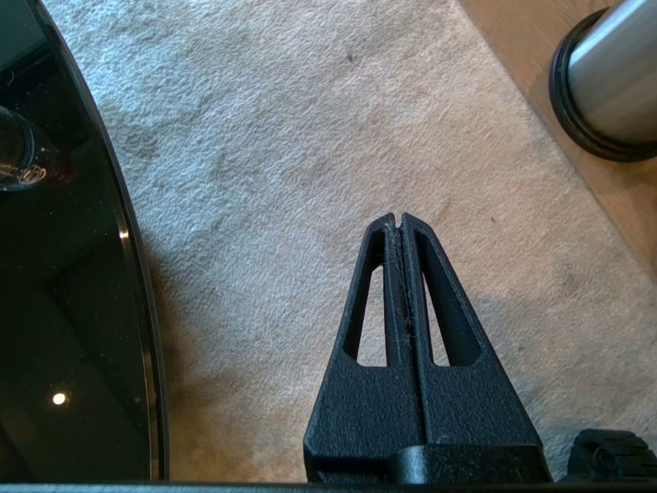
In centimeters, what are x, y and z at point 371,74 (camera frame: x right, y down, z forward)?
(6.5, -25.3, 66.2)

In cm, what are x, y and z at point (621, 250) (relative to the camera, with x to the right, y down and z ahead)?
(43.0, 0.6, 62.6)

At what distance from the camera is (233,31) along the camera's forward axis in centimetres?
67.8

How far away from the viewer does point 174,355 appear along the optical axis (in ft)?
2.136

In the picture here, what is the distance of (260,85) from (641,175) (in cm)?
58.1

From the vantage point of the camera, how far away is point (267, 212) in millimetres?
658

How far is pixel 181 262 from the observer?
0.662 metres

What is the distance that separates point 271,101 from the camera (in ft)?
2.191

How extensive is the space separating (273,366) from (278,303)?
3.55 inches

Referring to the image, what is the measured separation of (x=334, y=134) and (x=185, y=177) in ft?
0.738

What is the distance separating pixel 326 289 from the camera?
0.648m

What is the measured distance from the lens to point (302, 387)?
642 millimetres

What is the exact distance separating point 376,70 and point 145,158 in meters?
0.362

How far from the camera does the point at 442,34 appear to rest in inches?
26.02

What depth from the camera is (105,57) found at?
690 millimetres

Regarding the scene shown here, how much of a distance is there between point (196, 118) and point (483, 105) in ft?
1.389

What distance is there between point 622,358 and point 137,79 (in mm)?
820

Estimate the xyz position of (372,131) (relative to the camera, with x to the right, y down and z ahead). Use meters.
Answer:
(0.066, -0.167, 0.657)
